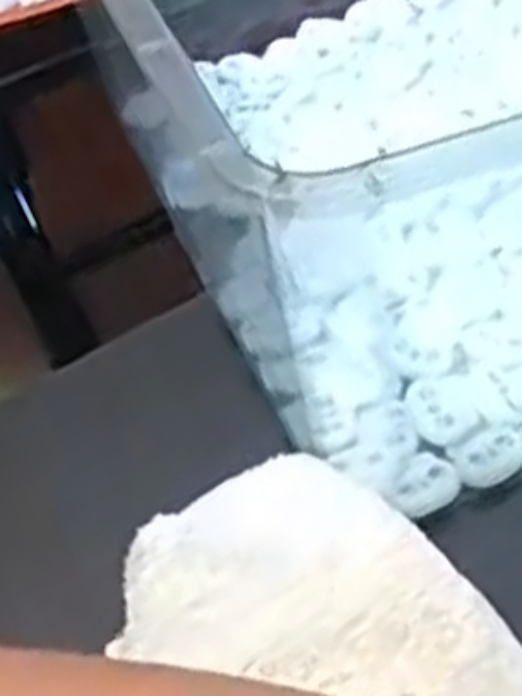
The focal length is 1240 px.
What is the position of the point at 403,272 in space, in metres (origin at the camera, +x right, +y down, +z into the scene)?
(0.046, -0.024, 0.403)

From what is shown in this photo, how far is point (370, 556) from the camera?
0.993ft

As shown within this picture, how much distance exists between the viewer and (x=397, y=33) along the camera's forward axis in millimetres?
510

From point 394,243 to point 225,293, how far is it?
0.058 meters

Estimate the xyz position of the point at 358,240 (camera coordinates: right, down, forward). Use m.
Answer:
(0.032, -0.035, 0.404)

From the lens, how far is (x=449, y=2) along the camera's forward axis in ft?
1.749

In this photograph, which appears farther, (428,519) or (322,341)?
(322,341)

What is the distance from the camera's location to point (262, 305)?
0.403 meters

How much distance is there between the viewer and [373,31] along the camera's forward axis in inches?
19.98

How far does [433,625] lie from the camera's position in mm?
295

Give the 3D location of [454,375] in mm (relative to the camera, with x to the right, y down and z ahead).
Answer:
(58, 8, 374)

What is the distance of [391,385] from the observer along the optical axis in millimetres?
375

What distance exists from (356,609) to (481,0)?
0.320 m

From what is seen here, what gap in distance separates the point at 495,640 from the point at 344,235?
6.03 inches

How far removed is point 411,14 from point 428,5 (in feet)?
0.041

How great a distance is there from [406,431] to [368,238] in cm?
7.4

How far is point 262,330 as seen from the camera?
0.397 meters

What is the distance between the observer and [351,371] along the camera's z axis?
1.258ft
